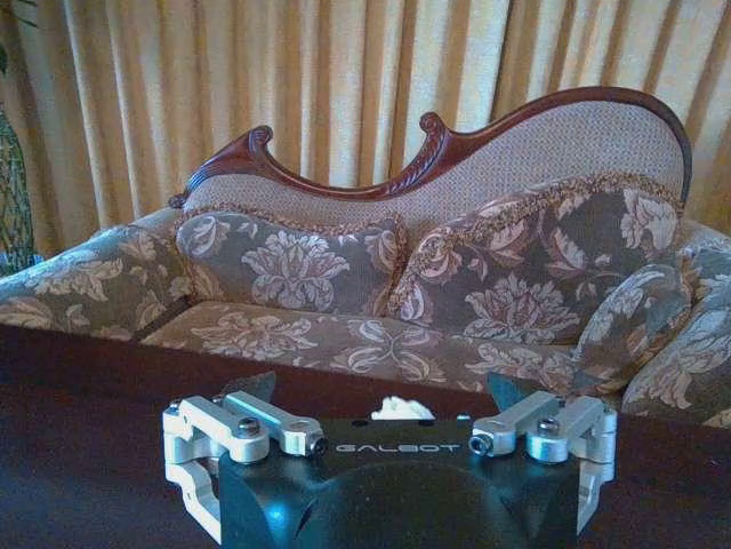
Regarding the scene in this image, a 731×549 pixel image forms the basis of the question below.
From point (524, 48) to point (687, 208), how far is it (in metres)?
0.96

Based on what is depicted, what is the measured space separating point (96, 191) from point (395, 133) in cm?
151.9

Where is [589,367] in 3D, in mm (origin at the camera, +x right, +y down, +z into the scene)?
(526, 209, 1018)

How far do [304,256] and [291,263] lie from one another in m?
0.04

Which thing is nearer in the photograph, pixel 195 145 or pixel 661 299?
pixel 661 299

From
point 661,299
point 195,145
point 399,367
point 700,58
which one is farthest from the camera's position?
point 195,145

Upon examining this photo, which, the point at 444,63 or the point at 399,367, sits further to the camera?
the point at 444,63

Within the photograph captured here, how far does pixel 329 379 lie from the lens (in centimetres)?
38.8

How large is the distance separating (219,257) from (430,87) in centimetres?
114.4

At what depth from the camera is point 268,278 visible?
133.3cm

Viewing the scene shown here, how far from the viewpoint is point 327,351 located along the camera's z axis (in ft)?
3.73

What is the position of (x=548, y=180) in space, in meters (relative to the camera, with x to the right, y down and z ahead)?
(0.557, -0.285, 1.317)

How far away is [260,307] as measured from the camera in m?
1.35

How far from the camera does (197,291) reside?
138.0 cm

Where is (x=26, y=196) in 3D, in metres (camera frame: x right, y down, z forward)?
(-1.278, -0.307, 1.697)

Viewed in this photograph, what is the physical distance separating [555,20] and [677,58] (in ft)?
1.64

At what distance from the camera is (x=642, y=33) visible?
172.1 cm

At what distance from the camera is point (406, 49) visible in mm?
1826

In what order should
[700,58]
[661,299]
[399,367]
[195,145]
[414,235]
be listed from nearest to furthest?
[661,299], [399,367], [414,235], [700,58], [195,145]

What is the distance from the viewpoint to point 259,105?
1991 mm

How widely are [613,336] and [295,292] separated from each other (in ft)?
2.74

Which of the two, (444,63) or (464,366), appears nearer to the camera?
(464,366)

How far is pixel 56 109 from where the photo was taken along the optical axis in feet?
6.95
